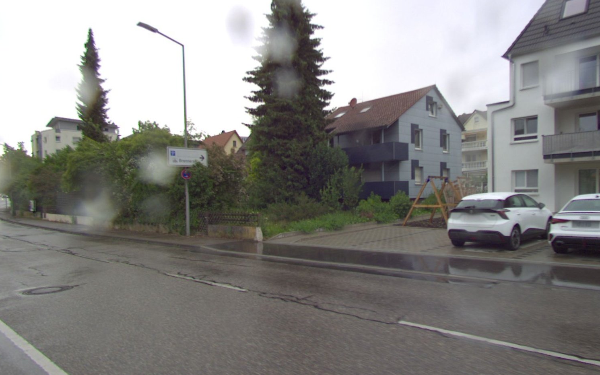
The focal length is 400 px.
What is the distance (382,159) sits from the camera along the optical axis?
28087mm

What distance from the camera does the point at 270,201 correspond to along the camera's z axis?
79.0 feet

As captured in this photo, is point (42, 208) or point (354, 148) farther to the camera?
point (42, 208)

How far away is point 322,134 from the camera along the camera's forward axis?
75.4 feet

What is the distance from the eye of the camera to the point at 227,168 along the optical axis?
1930cm

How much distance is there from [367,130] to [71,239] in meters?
19.5

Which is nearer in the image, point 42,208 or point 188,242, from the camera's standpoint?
point 188,242

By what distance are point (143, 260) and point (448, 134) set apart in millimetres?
28300

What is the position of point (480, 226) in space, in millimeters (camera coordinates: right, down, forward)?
(4784, 1013, 10340)

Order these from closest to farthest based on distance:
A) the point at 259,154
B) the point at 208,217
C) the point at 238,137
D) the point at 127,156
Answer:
the point at 208,217 < the point at 127,156 < the point at 259,154 < the point at 238,137

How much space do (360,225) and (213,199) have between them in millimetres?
7102

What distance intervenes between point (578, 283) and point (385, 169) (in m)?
21.4

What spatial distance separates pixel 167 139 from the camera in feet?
90.4

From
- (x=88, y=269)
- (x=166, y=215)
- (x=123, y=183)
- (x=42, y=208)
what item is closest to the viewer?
(x=88, y=269)

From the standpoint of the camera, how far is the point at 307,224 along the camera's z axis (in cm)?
1719

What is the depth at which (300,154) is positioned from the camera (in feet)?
77.3

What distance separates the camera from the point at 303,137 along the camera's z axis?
80.4ft

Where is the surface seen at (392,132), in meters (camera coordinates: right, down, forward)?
(6.81, -3.92, 29.09)

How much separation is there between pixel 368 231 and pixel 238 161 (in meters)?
7.10

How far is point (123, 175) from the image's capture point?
23251mm

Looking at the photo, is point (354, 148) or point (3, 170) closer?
point (354, 148)

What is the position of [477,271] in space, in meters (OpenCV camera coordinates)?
(4.69, 2.15, 10.30)

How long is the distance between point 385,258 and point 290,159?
1433 centimetres
